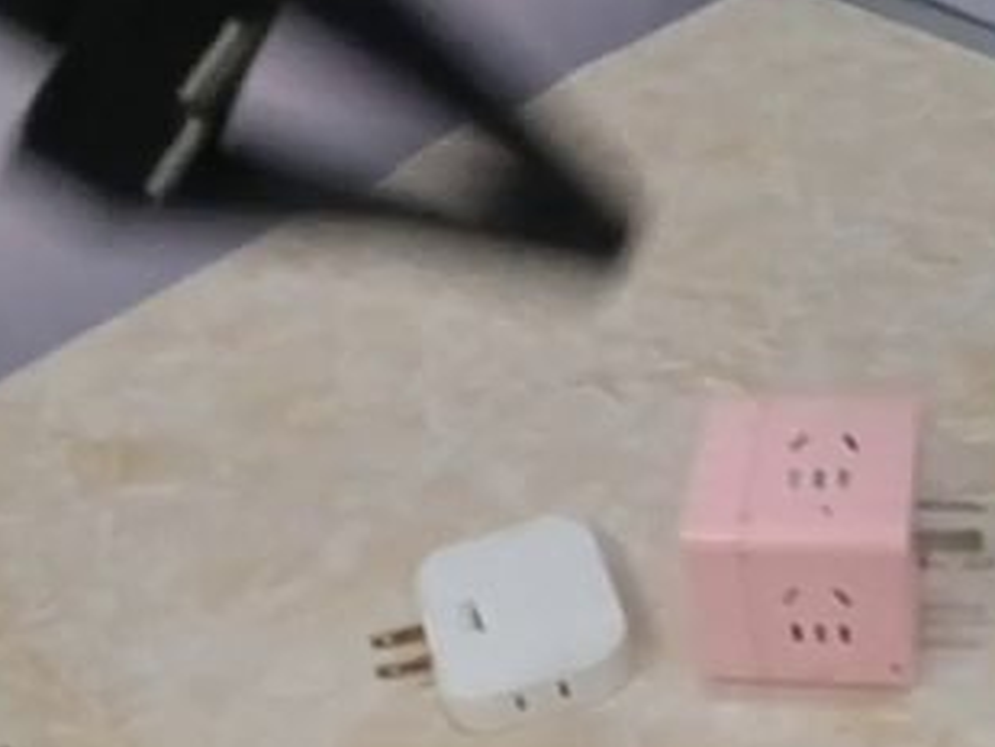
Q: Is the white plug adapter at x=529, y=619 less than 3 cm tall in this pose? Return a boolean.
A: true
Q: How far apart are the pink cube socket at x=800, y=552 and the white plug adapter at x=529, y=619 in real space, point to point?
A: Roughly 9.1 cm in a straight line.
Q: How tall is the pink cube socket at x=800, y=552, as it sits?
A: I'd say 6.0 cm.
